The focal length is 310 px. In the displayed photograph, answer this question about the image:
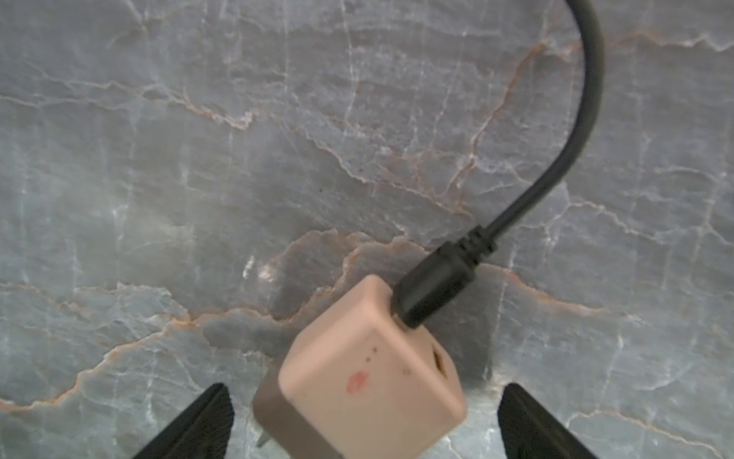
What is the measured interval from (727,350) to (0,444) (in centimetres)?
25.5

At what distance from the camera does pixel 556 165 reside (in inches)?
3.57

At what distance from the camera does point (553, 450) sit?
0.07 m

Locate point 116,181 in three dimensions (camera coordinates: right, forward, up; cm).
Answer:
(-7.9, 9.6, 1.4)

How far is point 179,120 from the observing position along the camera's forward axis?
92 mm

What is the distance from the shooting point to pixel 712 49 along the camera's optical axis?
84 mm

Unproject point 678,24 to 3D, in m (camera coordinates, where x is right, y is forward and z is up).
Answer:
(0.082, 0.083, 0.051)

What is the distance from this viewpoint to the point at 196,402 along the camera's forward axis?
0.08 metres

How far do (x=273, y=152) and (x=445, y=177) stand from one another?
2.05 inches

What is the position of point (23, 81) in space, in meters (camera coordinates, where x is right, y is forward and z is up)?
(-0.104, 0.091, 0.042)

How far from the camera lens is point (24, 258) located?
102 mm

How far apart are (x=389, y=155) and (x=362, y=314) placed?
0.04 meters

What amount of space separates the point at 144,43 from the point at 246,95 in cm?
3.3

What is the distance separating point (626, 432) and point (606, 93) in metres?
0.10

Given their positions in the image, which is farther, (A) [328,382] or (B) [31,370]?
(B) [31,370]

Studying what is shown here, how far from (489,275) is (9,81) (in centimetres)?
15.6

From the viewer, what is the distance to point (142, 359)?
108 millimetres

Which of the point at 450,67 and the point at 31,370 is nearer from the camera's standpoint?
the point at 450,67

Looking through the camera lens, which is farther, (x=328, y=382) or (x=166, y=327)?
(x=166, y=327)

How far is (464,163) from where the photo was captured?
9.2 centimetres

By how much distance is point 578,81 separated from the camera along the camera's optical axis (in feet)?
0.28
